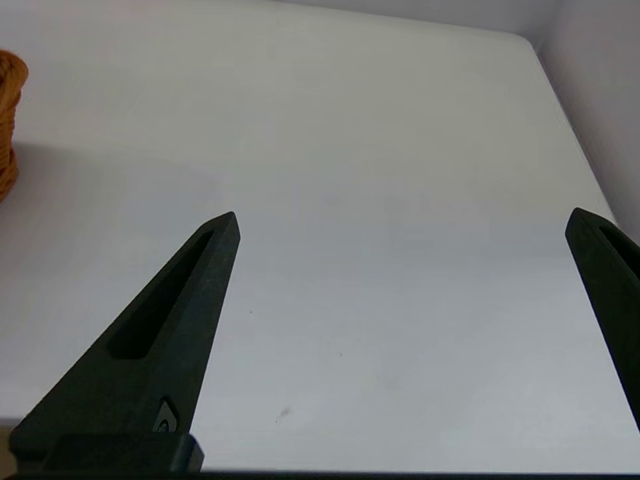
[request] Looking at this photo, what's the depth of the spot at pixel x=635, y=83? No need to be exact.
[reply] It's 38 cm away.
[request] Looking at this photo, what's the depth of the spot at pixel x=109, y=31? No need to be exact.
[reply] It's 51 cm away.
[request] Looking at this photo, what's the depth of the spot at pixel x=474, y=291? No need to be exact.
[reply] It's 32 cm away.
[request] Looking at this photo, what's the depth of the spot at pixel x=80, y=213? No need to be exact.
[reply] It's 35 cm away.
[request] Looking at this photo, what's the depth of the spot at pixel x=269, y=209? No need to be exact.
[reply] It's 36 cm away.
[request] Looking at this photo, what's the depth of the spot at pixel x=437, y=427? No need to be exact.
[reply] It's 25 cm away.
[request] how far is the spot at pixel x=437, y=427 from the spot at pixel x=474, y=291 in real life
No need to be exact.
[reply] Around 11 cm.
